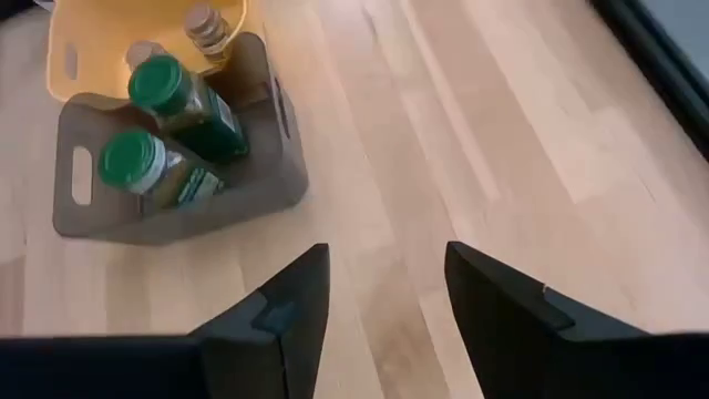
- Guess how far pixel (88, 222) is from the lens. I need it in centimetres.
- 29.9 cm
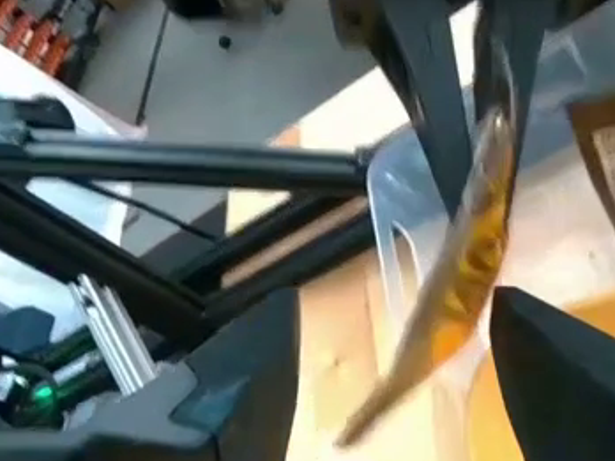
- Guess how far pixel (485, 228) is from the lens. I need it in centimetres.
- 12.2 cm
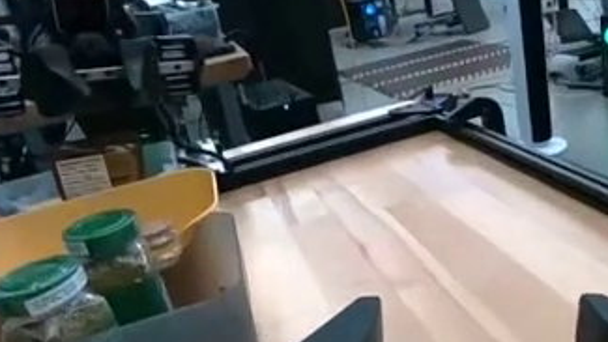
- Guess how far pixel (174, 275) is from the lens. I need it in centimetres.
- 47.7 cm
